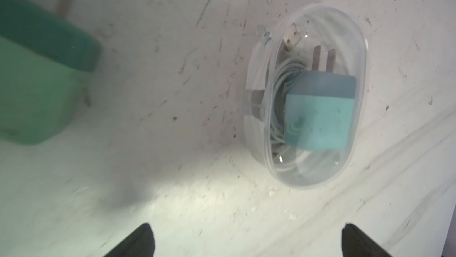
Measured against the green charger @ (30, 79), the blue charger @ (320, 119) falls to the right in the image.
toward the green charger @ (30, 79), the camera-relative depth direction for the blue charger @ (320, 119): closer
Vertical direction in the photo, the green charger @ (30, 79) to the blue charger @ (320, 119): down.
